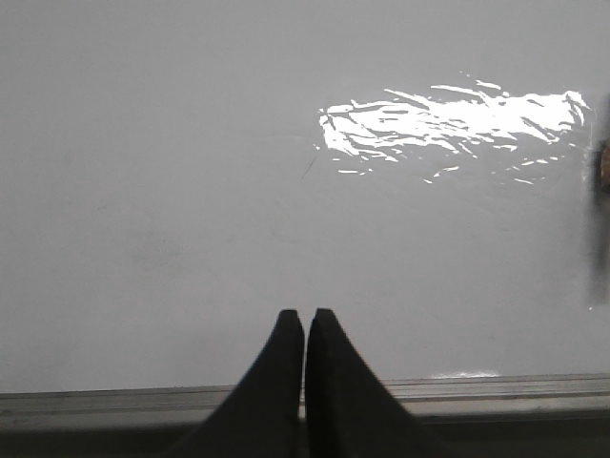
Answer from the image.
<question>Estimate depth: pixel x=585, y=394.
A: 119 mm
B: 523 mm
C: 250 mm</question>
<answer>C</answer>
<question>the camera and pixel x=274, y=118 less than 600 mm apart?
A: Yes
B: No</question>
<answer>A</answer>
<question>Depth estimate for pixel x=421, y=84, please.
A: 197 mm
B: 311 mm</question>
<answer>B</answer>
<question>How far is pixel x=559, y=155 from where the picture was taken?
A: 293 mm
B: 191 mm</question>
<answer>A</answer>
